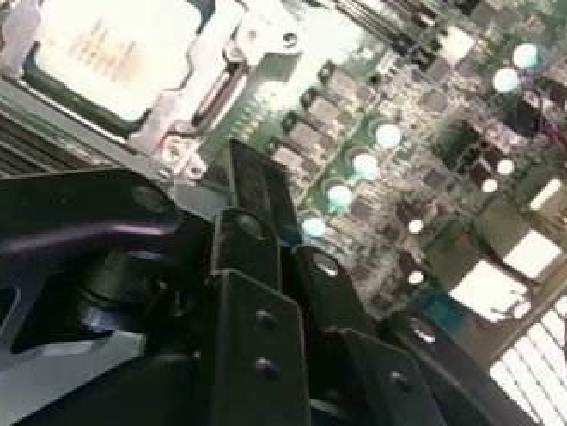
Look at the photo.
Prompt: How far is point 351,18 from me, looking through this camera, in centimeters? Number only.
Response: 22.4

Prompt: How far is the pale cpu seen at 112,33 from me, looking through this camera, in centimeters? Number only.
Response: 20.8

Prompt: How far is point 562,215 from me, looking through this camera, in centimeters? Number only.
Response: 24.9

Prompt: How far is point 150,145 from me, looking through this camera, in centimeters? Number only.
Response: 22.8

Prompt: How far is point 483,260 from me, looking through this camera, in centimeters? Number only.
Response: 23.9

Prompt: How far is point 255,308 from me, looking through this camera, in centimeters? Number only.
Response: 9.4

